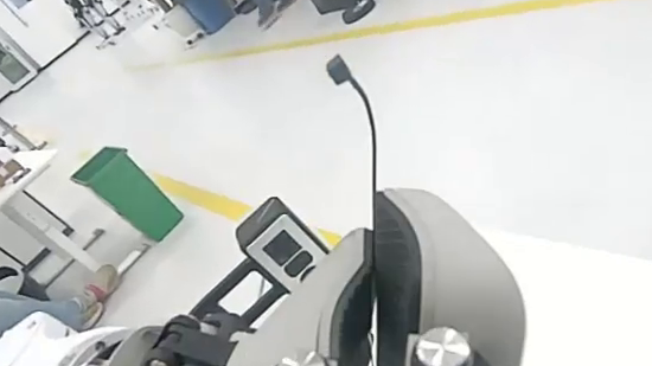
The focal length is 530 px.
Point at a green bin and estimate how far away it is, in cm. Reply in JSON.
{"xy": [112, 174], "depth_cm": 244.0}
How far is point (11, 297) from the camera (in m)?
2.12
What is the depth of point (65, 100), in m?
5.36
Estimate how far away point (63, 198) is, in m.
3.74
